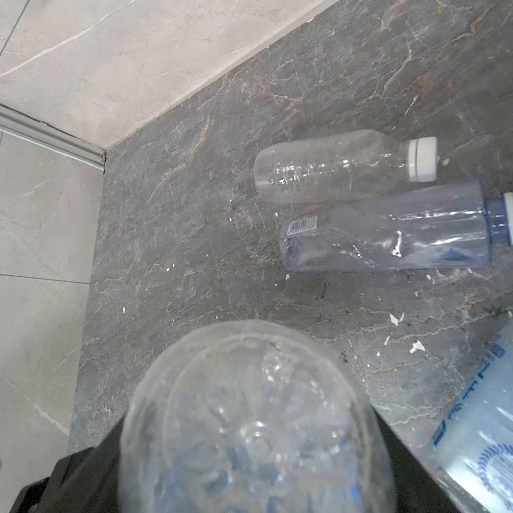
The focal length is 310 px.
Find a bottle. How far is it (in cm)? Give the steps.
Location: (349, 166)
Opposite edges: (254, 181), (436, 152)
Size in pixels = √((436 - 254)² + (181 - 152)²) = 184 px
Real size ≈ 16.1 cm
Distance = focal length × real size / size in pixels = 310 × 16.1 / 184 = 27.1 cm
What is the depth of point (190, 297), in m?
0.43
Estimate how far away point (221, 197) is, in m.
0.42
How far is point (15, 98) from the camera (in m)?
0.59
